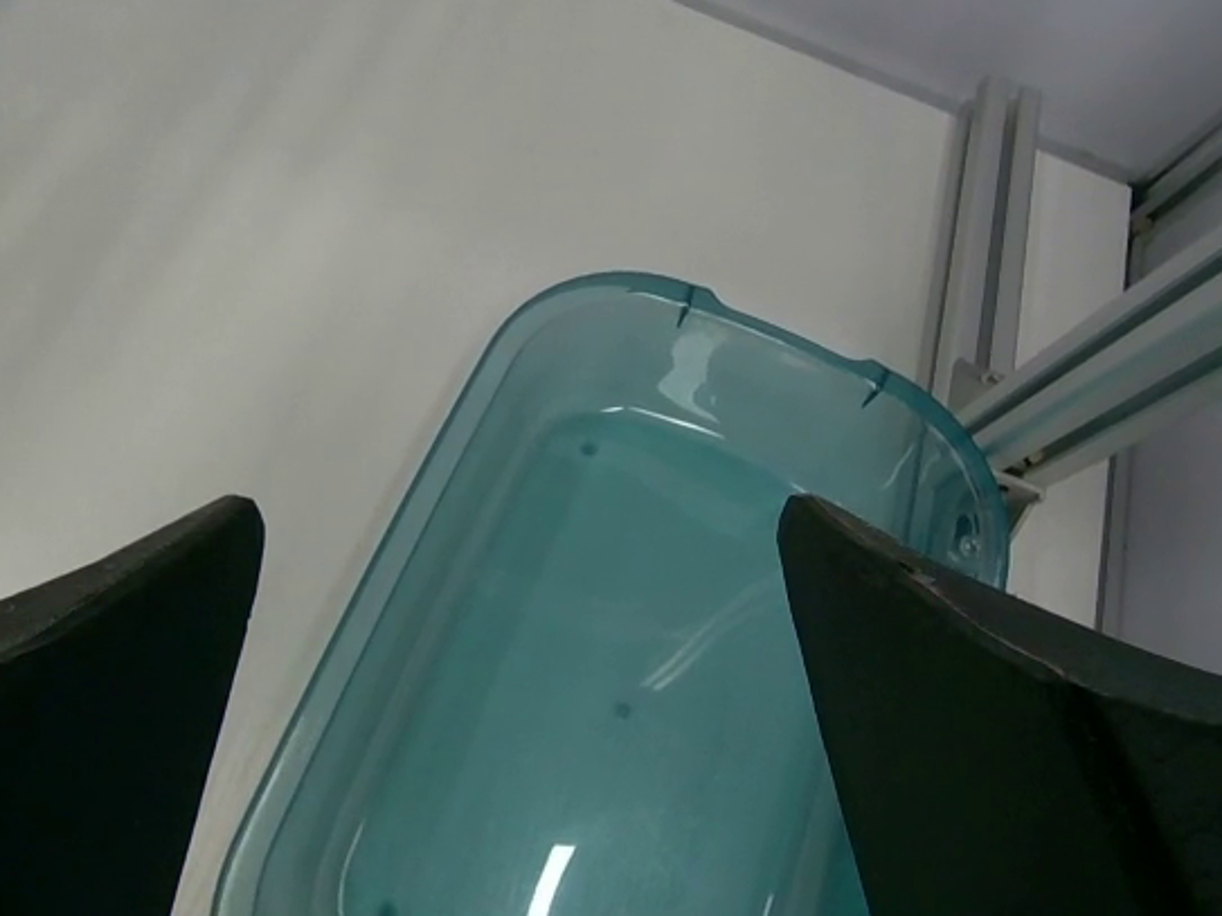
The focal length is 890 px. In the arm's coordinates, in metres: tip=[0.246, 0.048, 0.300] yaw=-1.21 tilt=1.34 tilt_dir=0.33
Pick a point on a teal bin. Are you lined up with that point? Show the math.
Teal bin: pixel (552, 732)
Going straight down, the gripper lands at: (434, 721)
Error right in the image ≈ 0.055 m
Error up in the image ≈ -0.004 m
Image right, in the arm's axes = (cos(yaw), sin(yaw)) = (cos(-1.21), sin(-1.21)) = (0.353, -0.936)
Image up, in the arm's axes = (-sin(yaw), cos(yaw)) = (0.936, 0.353)
Move = error right × image right + error up × image up = 0.055 × (0.353, -0.936) + (-0.004) × (0.936, 0.353) = (0.016, -0.053) m
Target = tip + move = (0.246, 0.048) + (0.016, -0.053) = (0.262, -0.005) m
Distance to move = √(0.016² + (-0.053)²) = 0.055 m
Lined up (within 0.02 m)? 0.055 ≥ 0.02, so no
